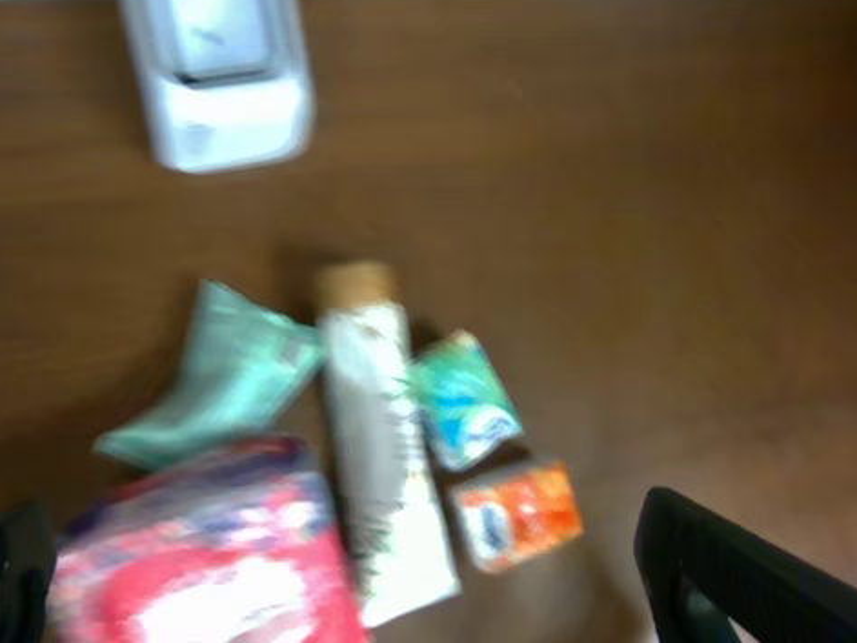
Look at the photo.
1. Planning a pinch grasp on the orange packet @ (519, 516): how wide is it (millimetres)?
Maybe 55 mm.
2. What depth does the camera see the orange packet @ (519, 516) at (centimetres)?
Depth: 37.6 cm.
